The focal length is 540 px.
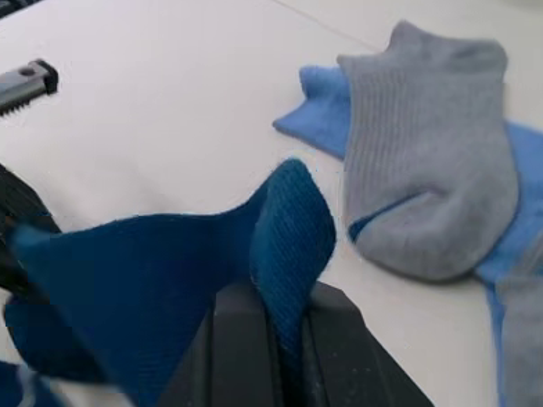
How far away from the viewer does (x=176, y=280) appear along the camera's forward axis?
0.11 m

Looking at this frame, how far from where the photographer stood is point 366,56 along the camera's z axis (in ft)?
1.18

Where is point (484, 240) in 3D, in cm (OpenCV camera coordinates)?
(8.5, 1.5, 22.3)

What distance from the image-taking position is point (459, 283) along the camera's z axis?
228 millimetres

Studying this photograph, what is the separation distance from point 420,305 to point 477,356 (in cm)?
3.0

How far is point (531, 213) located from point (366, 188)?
2.78 inches

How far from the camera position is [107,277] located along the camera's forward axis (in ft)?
0.37

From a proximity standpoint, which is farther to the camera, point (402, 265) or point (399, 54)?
point (399, 54)

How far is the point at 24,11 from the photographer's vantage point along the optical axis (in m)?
0.60

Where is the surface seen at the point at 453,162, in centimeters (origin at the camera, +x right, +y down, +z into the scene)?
(8.4, -1.8, 25.9)

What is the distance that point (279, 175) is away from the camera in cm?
9.1

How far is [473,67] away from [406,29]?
57mm

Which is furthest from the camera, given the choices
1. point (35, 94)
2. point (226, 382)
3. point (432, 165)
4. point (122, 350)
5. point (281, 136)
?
point (281, 136)

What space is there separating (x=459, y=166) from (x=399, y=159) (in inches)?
1.11

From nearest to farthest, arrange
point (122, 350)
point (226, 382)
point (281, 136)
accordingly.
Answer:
1. point (226, 382)
2. point (122, 350)
3. point (281, 136)

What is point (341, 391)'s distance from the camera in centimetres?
6.3

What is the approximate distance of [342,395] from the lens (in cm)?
6.2

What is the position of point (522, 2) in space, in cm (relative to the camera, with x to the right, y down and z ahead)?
(16.8, -13.5, 38.5)

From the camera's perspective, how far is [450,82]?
1.045 feet

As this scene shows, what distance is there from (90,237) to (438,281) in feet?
0.53

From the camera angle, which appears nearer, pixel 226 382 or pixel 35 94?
pixel 226 382

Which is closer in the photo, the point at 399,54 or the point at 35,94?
the point at 35,94

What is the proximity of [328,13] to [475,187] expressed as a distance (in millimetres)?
243
